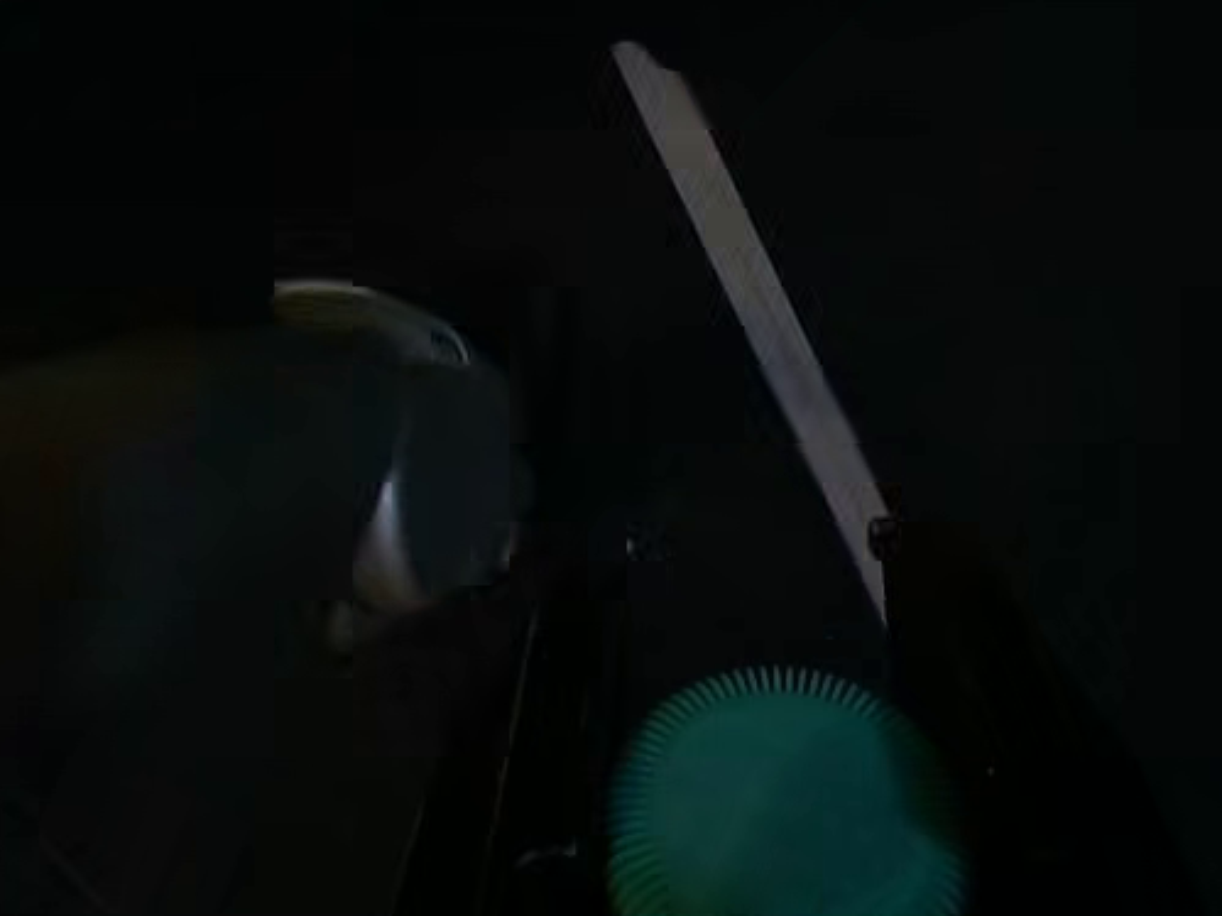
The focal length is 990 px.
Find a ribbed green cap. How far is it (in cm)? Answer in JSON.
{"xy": [789, 858], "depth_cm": 6.8}
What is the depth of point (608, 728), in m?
0.078
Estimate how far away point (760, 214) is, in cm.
59.1
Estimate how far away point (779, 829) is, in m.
0.070
